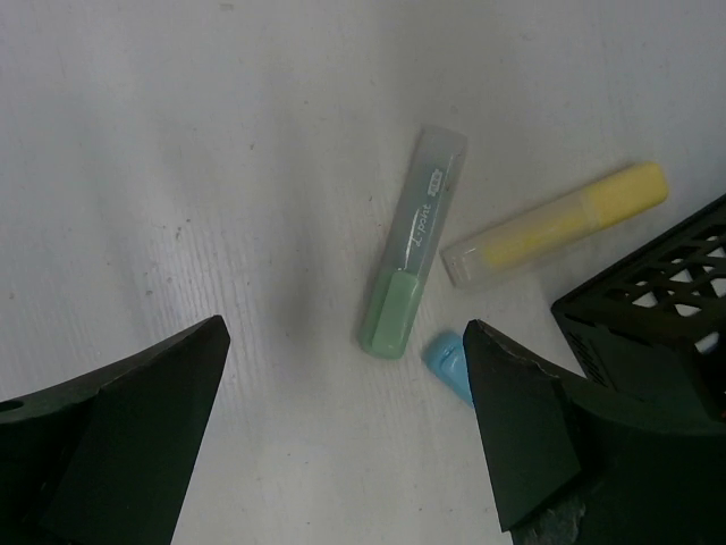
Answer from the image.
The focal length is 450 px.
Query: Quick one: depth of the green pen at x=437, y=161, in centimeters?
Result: That's 22.2 cm.
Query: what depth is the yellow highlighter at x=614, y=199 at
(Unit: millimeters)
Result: It's 220 mm away.
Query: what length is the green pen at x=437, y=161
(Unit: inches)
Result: Roughly 4.7 in at its longest.
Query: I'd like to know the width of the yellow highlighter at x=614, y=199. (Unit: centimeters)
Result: Maybe 2.2 cm.
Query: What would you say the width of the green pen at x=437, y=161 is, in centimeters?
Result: Maybe 2.4 cm.
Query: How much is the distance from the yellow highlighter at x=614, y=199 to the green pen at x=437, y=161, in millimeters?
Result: That's roughly 91 mm.
